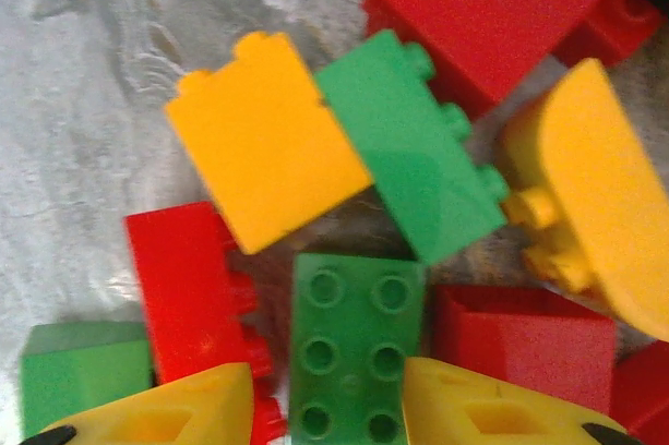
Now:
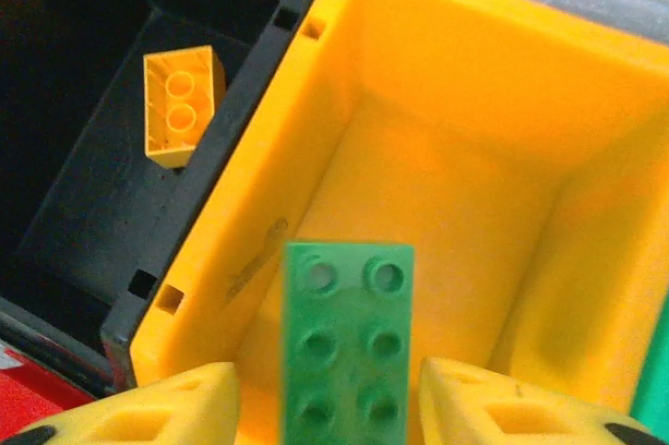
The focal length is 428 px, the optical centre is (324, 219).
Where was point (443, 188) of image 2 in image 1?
out of view
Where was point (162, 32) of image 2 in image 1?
out of view
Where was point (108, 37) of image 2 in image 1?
out of view
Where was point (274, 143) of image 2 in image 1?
out of view
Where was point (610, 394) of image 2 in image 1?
out of view
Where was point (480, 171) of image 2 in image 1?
out of view
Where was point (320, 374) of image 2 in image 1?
moved
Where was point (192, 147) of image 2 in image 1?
out of view
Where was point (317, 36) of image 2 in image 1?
out of view
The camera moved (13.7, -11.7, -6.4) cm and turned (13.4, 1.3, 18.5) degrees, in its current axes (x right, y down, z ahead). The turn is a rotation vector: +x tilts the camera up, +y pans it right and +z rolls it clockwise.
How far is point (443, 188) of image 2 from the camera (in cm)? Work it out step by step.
Match in image 1: out of view, so can't triangulate
Estimated depth ≈ 19.2 cm
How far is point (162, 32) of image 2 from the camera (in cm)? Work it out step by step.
Match in image 1: out of view, so can't triangulate
Estimated depth ≈ 22.0 cm
